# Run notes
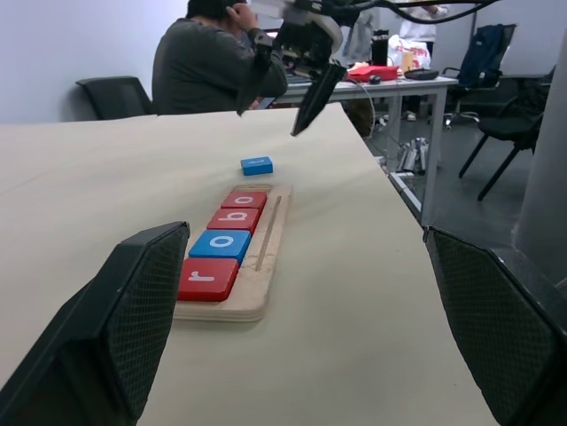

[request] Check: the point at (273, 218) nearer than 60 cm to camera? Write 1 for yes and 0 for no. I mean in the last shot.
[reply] 1
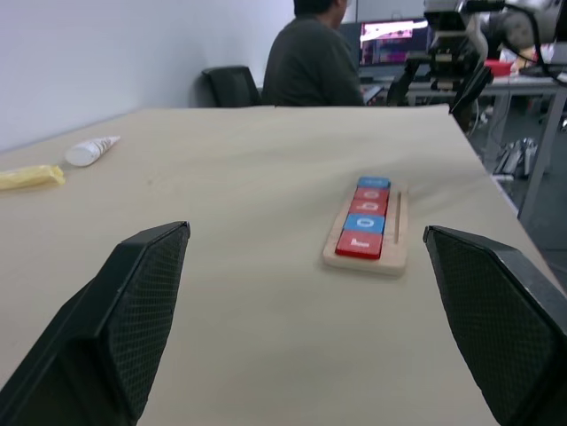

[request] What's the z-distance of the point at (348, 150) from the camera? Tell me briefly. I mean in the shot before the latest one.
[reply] Looks like 41.5 cm.
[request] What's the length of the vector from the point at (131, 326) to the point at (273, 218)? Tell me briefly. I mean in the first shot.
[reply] My estimate is 18.8 cm.
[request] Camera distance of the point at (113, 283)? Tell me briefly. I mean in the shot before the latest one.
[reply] The depth is 6.4 cm.
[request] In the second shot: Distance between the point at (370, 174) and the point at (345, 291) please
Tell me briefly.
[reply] Just about 22.0 cm.
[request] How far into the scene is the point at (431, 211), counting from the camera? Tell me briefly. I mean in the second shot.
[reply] 31.2 cm from the camera.
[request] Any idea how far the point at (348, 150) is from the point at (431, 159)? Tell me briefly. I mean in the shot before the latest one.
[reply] Estimated: 116.8 cm.
